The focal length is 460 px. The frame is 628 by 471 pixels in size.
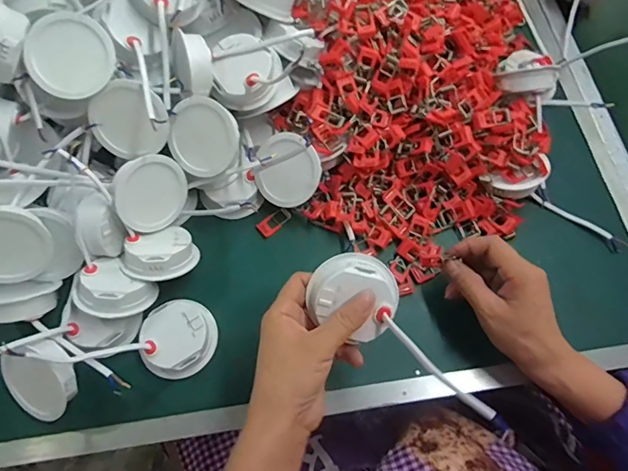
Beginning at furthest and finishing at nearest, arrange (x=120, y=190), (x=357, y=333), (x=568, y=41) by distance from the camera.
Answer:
(x=568, y=41) → (x=120, y=190) → (x=357, y=333)

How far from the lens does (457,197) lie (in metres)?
0.480

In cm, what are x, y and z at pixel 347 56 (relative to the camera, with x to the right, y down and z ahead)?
(3.5, -18.7, 47.7)

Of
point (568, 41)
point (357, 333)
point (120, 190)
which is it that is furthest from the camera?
point (568, 41)

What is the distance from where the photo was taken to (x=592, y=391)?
14.38 inches

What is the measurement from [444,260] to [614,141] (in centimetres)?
28.5

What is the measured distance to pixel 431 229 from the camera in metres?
0.476

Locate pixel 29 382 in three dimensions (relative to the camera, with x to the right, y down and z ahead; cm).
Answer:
(-24.6, 12.7, 39.5)

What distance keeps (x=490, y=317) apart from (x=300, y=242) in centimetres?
19.7

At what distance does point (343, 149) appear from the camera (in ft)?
1.546

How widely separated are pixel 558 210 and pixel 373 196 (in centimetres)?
19.9

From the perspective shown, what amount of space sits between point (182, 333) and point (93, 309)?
8.0 centimetres

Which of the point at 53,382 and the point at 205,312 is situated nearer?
the point at 53,382

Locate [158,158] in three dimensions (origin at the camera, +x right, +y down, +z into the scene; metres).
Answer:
(-0.143, -0.071, 0.420)

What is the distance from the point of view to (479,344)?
0.437m

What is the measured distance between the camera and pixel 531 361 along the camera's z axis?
1.235 feet

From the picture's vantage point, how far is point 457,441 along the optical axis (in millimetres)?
425

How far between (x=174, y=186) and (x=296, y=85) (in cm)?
16.5

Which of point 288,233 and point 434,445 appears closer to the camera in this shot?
point 434,445

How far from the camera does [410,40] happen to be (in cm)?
46.5

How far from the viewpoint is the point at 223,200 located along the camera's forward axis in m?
0.474

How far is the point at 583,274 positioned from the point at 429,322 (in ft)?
0.560

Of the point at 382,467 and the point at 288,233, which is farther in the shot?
the point at 288,233
